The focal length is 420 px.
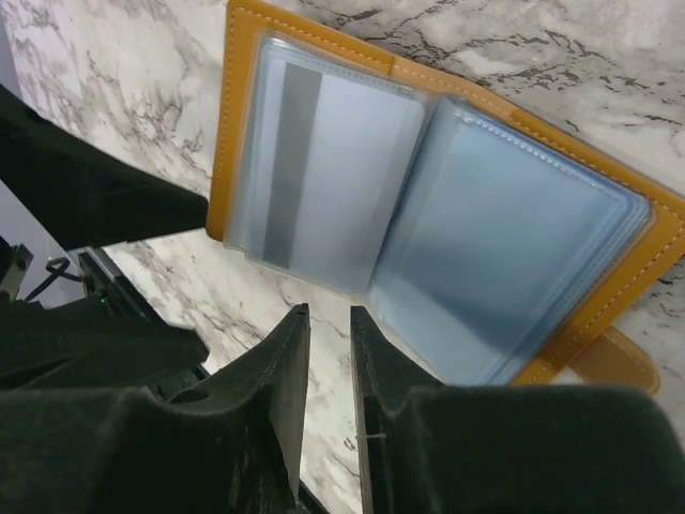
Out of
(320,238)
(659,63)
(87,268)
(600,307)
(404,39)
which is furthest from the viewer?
(87,268)

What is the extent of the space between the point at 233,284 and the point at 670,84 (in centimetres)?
25.0

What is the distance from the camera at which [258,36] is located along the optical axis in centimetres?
13.7

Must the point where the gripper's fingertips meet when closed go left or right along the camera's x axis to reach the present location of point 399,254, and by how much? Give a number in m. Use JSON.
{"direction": "right", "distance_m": 0.026}

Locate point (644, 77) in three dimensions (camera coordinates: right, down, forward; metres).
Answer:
(0.075, -0.046, 0.104)

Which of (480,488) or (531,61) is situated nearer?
(480,488)

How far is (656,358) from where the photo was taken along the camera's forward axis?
0.400 ft

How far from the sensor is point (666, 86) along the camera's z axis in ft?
0.334

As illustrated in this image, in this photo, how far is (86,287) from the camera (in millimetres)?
534

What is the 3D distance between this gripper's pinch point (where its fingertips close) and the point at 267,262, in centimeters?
5.1

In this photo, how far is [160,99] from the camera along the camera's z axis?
0.277 m

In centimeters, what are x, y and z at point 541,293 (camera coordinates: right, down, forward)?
(6.0, 1.0, 12.8)

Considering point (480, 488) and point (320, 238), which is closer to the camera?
point (480, 488)

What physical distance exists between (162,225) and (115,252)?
0.991 ft

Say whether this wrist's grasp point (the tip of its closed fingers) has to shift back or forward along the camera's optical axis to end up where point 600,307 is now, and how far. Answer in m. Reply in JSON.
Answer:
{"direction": "back", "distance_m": 0.028}

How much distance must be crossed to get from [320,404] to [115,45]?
0.289 meters

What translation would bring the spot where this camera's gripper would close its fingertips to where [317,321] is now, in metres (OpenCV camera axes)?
(-0.010, 0.015, 0.084)

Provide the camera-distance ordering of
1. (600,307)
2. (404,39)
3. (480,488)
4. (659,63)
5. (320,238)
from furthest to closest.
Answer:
(320,238) → (404,39) → (600,307) → (659,63) → (480,488)

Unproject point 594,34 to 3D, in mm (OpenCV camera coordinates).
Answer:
(65, -59, 108)

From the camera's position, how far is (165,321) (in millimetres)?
415

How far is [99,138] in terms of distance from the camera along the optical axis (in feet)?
1.247

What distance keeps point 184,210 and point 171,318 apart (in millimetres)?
228

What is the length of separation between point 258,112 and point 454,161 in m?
0.070

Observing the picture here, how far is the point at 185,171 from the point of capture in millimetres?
284

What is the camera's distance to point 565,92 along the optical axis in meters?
0.117

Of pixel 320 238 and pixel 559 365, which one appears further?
pixel 320 238

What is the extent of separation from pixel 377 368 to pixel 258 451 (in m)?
0.029
